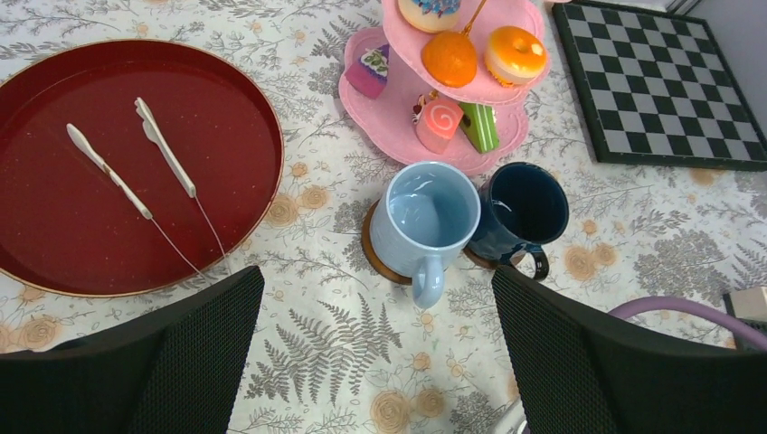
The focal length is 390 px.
If someone said the camera shows the pink swirl pastry on the gripper's left, would you agree or disagree?
a) disagree
b) agree
Answer: a) disagree
Bucketing x into two bins where bin 0 is the right half, which does the dark-blue cup near column 523, row 201 fall in, column 0 or column 1?
a) column 1
b) column 0
Answer: b) column 0
To move the red tray near column 83, row 248 closer to the middle of the picture, which way would it have to go, right or left?
a) right
b) left
Answer: a) right
